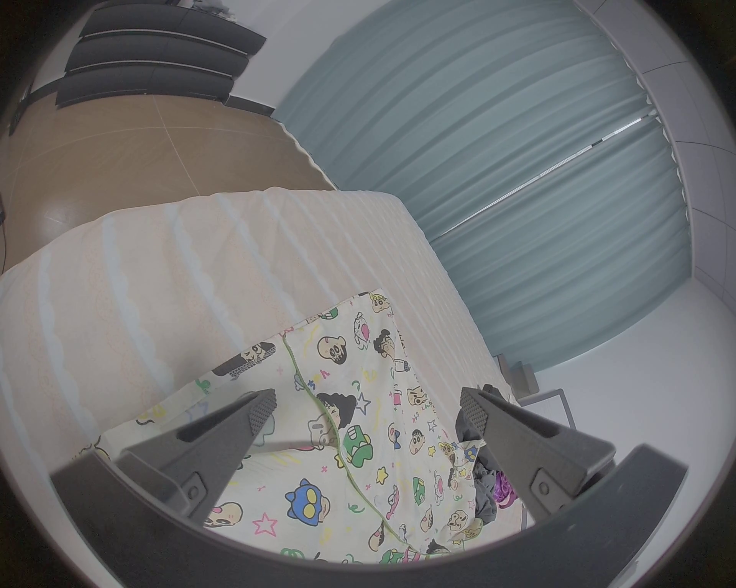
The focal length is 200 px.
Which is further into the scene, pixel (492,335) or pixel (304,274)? pixel (492,335)
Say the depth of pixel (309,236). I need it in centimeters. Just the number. 32.2
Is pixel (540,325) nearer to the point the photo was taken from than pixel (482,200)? No.
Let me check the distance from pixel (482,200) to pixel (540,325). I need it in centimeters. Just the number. 114.5
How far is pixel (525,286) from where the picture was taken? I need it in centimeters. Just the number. 124.0
